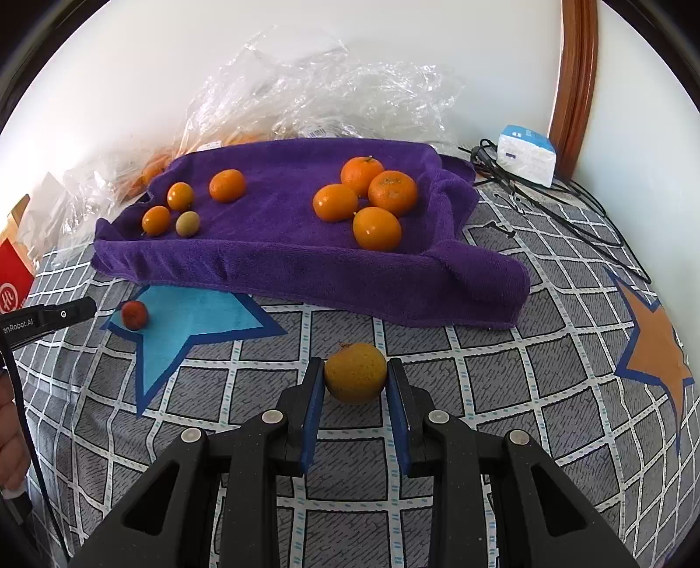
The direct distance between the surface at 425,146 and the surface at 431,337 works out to 223mm.
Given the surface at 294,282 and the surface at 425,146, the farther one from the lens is the surface at 425,146.
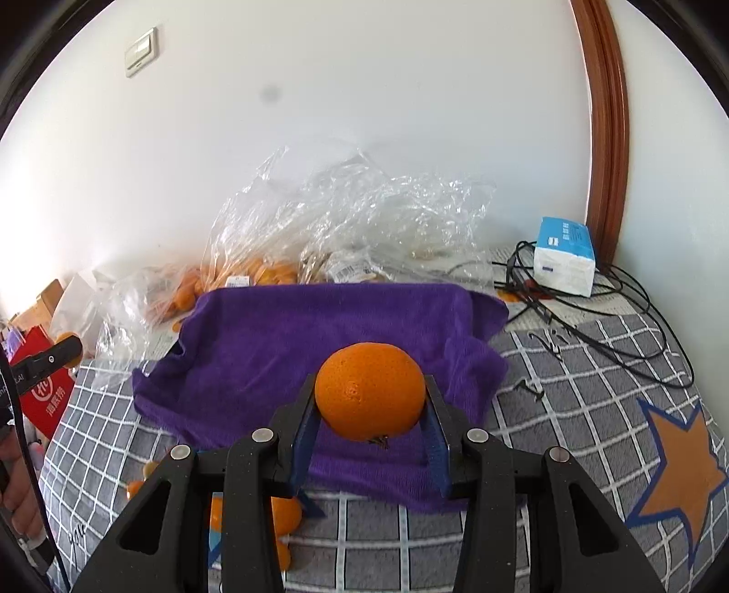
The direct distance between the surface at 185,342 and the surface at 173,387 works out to 59mm.
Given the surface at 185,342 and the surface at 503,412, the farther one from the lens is the surface at 185,342.
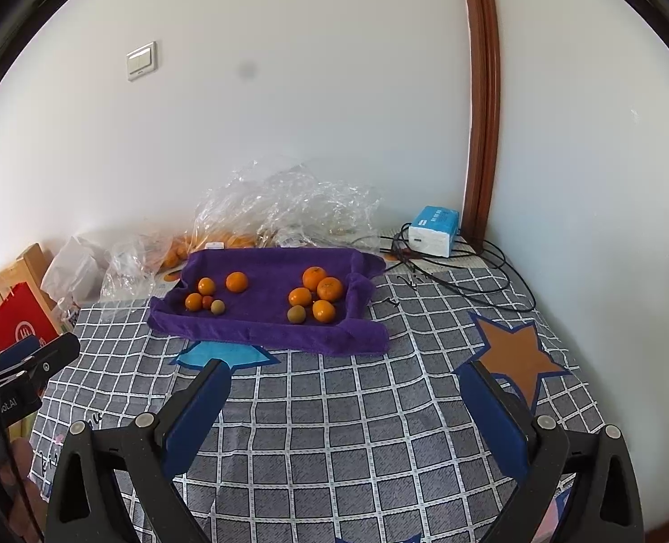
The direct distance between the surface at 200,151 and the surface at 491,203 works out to 724mm.
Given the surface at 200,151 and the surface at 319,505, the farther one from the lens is the surface at 200,151.
